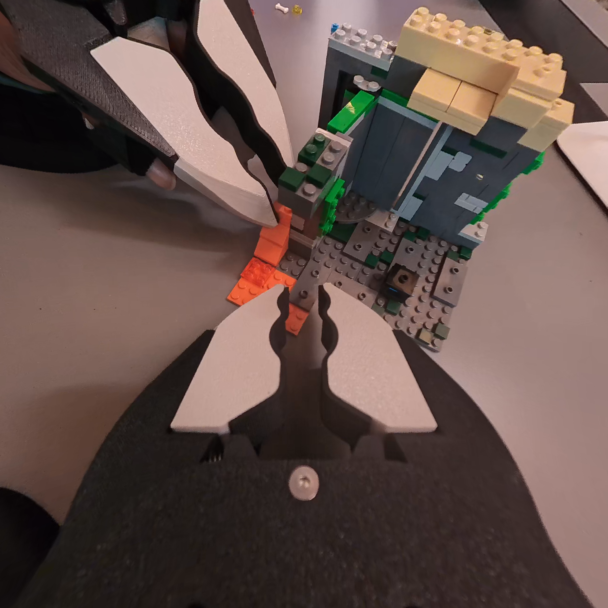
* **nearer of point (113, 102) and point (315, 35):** Point (113, 102).
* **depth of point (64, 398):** 13 cm.
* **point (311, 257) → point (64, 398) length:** 15 cm.
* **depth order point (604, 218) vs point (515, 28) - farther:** Point (515, 28).
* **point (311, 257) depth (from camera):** 17 cm.
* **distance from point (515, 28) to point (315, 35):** 26 cm.
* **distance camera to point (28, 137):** 17 cm.
